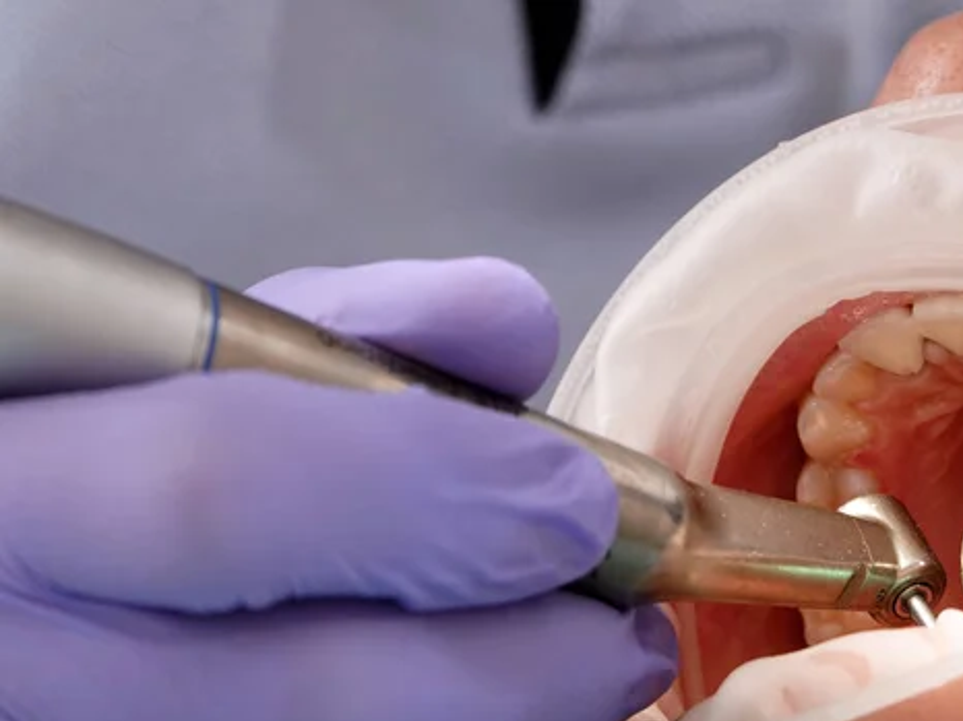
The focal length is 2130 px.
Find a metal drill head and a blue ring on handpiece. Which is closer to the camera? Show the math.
Metal drill head: at (908, 558), depth ≈ 27.7 cm
Blue ring on handpiece: at (213, 325), depth ≈ 23.1 cm
Comparison: 23.1 < 27.7
Closer: blue ring on handpiece
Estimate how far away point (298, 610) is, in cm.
24.8
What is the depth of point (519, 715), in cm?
25.6
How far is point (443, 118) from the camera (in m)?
0.400
